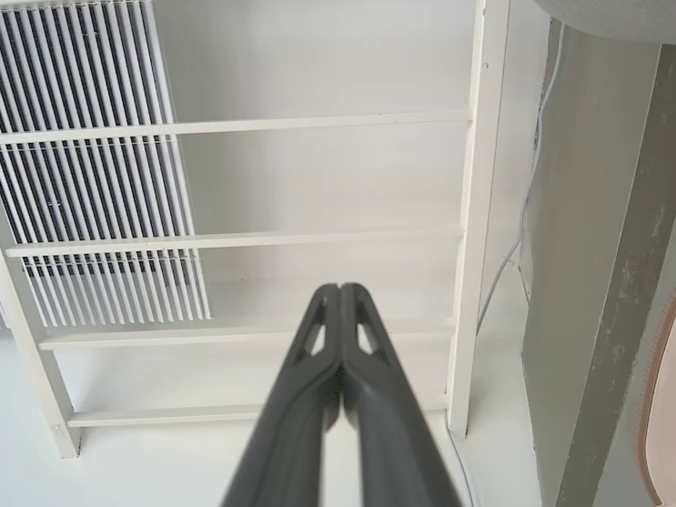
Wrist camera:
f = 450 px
1. Q: distance between point <552, 110> and point <530, 265>?
A) 32.8 cm
B) 21.7 cm
A) 32.8 cm
2. Roughly how far is point <363, 268> from point <394, 314> in the actual scene?
A) 28.2 cm
B) 14.2 cm
B) 14.2 cm
3. Could you estimate how far point <363, 268> is from the camera?
A) 171.4 cm
B) 71.0 cm
C) 110.3 cm
C) 110.3 cm
4. What is the distance between the camera and point <488, 318>?
A) 108.1 cm
B) 168.8 cm
A) 108.1 cm
5. I wonder if point <284, 272> is further away from the camera than point <552, 110>.
A) Yes
B) No
A) Yes
6. Could you check if point <394, 314> is closer to the camera than 50 cm?
A) No
B) Yes
A) No
7. Please tell me the depth of point <167, 30> as seen from the camera.
A) 48.1 cm
B) 90.0 cm
C) 25.7 cm
D) 13.7 cm
B) 90.0 cm
